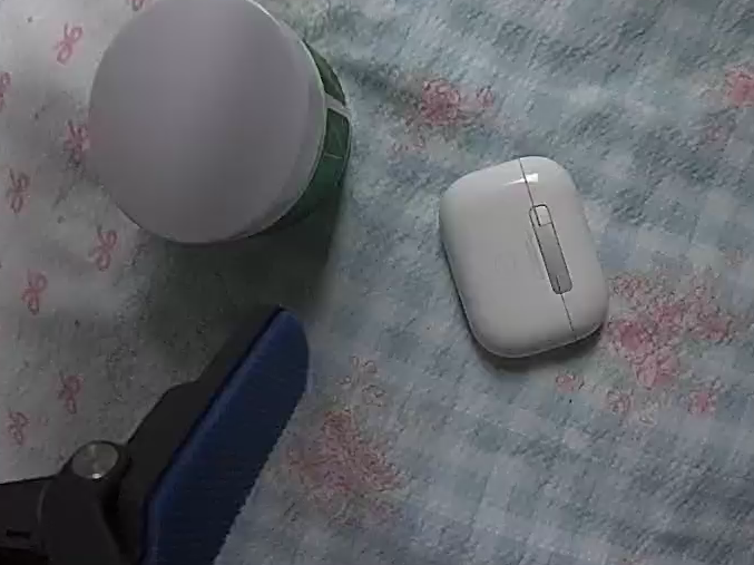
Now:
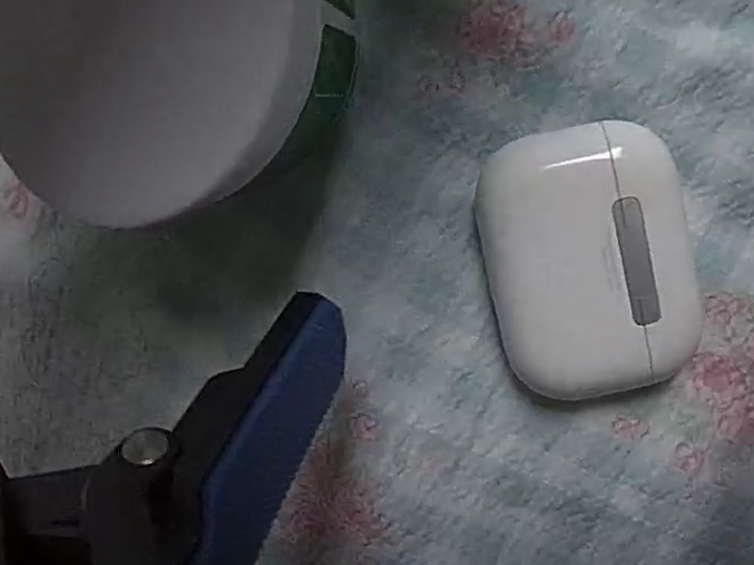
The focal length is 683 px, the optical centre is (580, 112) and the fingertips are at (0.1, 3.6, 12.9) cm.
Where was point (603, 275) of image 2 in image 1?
[529, 265]
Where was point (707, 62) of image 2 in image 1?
[592, 110]
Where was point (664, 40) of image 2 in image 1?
[560, 98]
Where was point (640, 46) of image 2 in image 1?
[544, 104]
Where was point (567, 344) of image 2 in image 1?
[509, 317]
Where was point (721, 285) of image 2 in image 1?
[622, 268]
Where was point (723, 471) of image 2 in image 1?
[647, 412]
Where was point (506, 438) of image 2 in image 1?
[479, 397]
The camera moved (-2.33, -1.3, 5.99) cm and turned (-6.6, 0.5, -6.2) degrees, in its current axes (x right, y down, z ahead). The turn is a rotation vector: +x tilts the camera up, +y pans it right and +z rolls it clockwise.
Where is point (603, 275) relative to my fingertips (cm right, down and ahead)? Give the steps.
Same point in image 1: (529, 265)
Lens distortion: small
Corrected for the turn = (529, 265) rotated by (6.6, -0.5, 6.2) degrees = (512, 178)
Shift in y = 178 - 275 = -97 px
Pixels from centre = 178 - 112 = 66 px
Depth = (focal length * move down - pixels from centre * move ahead) / shift = (683 * (-1.3) - 66 * 5.99) / (-97) = (-887.9 - 395.34) / (-97) = -1283.24 / (-97) = 13.2 cm
Right of the camera = (x - centre x) * depth / focal length = (603 - 580) * 13.2 / 683 = 0.4 cm
Down from the camera = (y - centre y) * depth / focal length = (275 - 112) * 13.2 / 683 = 3.2 cm
Offset = (right, down, depth) - fingertips = (0.4, 3.2, 13.2) - (0.1, 3.6, 12.9) = (0.3, -0.4, 0.3) cm
Between the fingers? yes
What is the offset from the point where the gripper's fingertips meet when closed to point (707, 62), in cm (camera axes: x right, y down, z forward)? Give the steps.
Same point in image 1: (592, 110)
Lens distortion: small
Corrected for the turn = (592, 110) rotated by (6.6, -0.5, 6.2) degrees = (591, 32)
Shift in x = 591 - 707 = -116 px
Pixels from centre = 591 - 580 = 11 px
Depth = (focal length * move right - pixels from centre * move ahead) / shift = (683 * (-2.33) - 11 * 5.99) / (-116) = (-1591.39 - 65.89) / (-116) = -1657.28 / (-116) = 14.3 cm
Right of the camera = (x - centre x) * depth / focal length = (707 - 580) * 14.3 / 683 = 2.7 cm
Down from the camera = (y - centre y) * depth / focal length = (62 - 112) * 14.3 / 683 = -1.0 cm
Offset = (right, down, depth) - fingertips = (2.7, -1.0, 14.3) - (0.1, 3.6, 12.9) = (2.6, -4.6, 1.4) cm
Between the fingers? no
